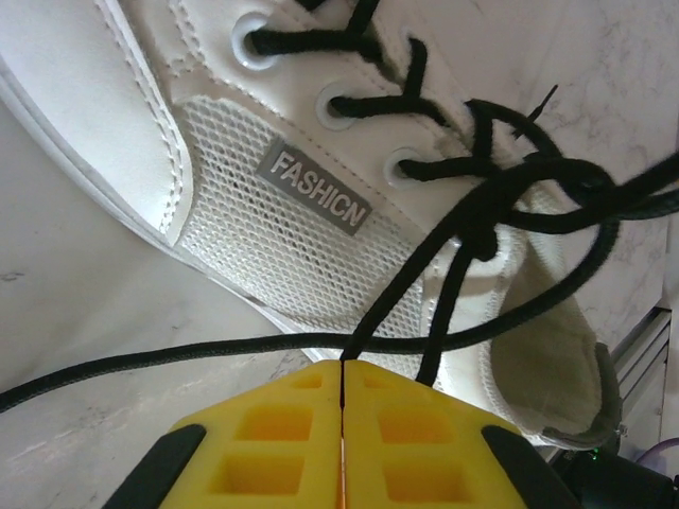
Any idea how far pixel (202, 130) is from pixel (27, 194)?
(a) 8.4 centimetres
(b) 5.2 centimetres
(b)
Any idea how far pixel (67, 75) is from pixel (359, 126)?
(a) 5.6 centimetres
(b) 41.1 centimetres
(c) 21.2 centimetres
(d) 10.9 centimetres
(a)
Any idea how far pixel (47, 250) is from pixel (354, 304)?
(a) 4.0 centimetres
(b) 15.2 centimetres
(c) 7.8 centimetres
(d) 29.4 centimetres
(c)
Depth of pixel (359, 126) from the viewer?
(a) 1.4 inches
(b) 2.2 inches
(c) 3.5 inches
(c)
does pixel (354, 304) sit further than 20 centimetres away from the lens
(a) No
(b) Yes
(a)
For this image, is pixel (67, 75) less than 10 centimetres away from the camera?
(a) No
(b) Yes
(b)
